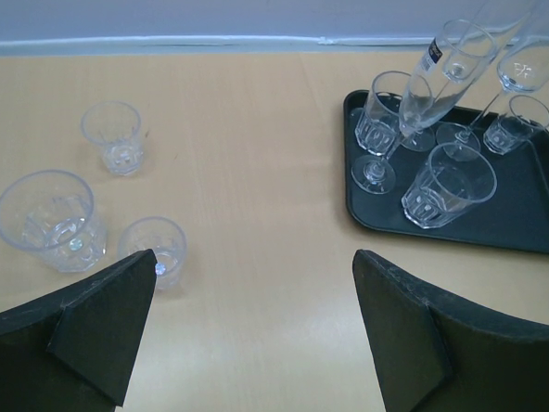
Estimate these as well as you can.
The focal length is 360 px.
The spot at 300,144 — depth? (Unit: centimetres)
Approximately 51.9 centimetres.
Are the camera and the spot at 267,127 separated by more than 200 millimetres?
Yes.
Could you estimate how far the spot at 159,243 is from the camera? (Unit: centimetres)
Approximately 41.5 centimetres.
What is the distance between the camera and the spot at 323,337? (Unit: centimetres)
Approximately 39.4 centimetres.
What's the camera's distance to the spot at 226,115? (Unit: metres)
Approximately 0.523 metres.
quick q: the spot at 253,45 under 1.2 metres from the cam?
Yes.
